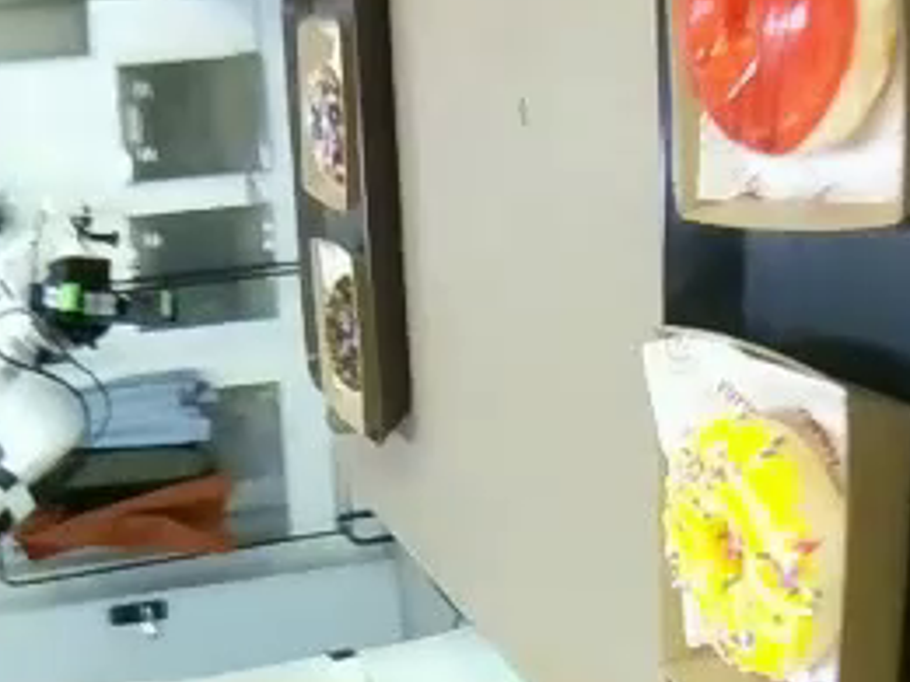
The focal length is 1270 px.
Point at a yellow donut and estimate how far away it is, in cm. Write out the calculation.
Location: (754, 501)
Edges: (756, 417), (756, 673)
Size in pixels = 673 - 417 = 256 px
Actual size: about 8.9 cm
Distance = focal length * actual size / size in pixels = 1270 * 8.9 / 256 = 44.2 cm
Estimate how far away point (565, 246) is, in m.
0.63
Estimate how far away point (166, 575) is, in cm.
450.9
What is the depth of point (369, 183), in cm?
90.5
